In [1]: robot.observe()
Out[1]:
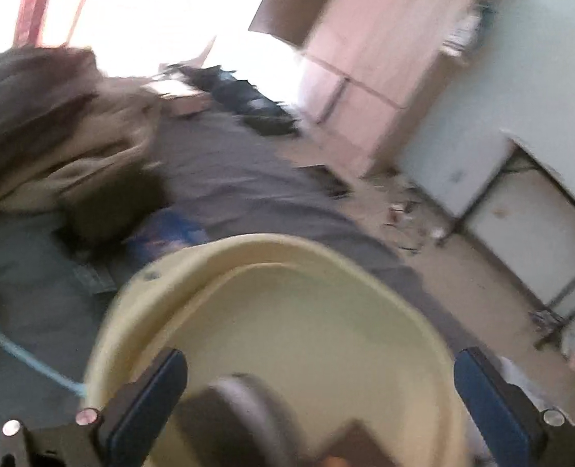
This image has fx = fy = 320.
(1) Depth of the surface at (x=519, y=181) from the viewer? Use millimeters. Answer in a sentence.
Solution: The distance between the camera and the surface at (x=519, y=181) comes out to 1508 millimetres.
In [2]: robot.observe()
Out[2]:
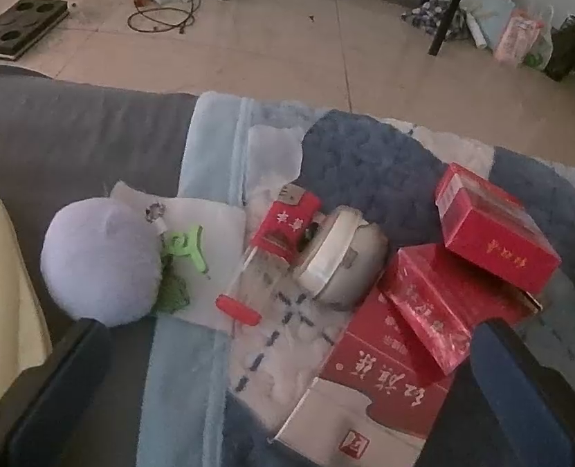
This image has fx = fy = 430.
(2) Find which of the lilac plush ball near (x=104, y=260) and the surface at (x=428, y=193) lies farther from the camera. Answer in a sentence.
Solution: Of the lilac plush ball near (x=104, y=260) and the surface at (x=428, y=193), the more distant from the viewpoint is the surface at (x=428, y=193).
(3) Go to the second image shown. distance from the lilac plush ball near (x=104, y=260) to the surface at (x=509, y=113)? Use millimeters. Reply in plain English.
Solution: Straight-line distance, the lilac plush ball near (x=104, y=260) to the surface at (x=509, y=113): 1559 millimetres.
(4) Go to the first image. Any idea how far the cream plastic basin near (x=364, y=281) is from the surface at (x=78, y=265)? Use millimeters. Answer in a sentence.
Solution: From the cream plastic basin near (x=364, y=281) to the surface at (x=78, y=265) it is 240 millimetres.
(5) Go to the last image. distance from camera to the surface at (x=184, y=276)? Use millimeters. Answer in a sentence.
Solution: Looking through the camera, the surface at (x=184, y=276) is about 197 millimetres away.
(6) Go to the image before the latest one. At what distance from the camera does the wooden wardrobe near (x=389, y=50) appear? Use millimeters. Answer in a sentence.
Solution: The distance between the lens and the wooden wardrobe near (x=389, y=50) is 1393 millimetres.
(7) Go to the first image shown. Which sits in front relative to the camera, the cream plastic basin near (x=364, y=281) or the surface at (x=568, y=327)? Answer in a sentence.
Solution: Between the cream plastic basin near (x=364, y=281) and the surface at (x=568, y=327), the lens is nearest to the cream plastic basin near (x=364, y=281).
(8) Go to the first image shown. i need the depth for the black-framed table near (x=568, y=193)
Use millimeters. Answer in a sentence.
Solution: From where the picture was taken, the black-framed table near (x=568, y=193) is about 1042 millimetres away.
